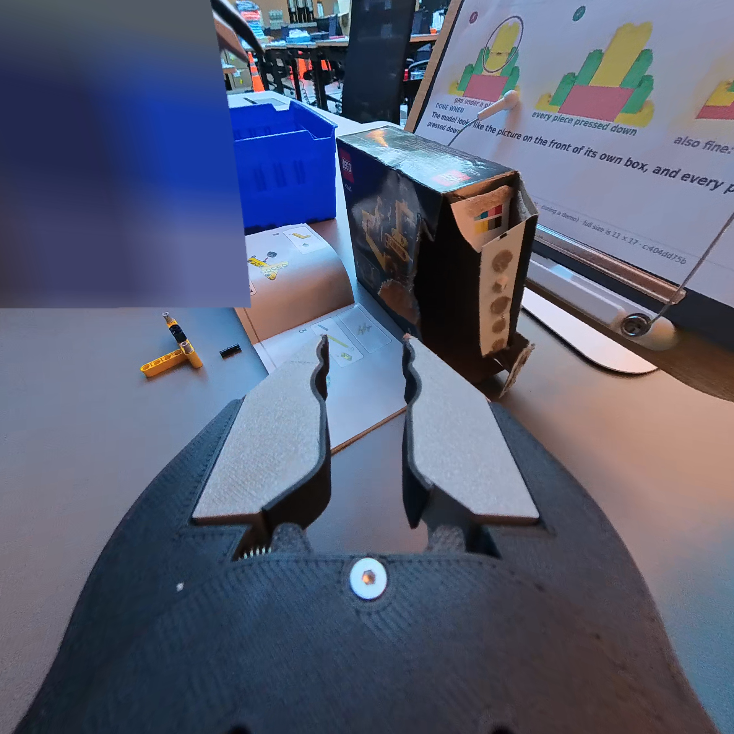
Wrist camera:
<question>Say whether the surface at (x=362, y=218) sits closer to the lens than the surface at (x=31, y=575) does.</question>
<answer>Nope</answer>
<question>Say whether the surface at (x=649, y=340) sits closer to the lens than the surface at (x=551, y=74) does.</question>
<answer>Yep</answer>
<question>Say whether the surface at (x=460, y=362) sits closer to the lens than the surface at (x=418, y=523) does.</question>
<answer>Nope</answer>
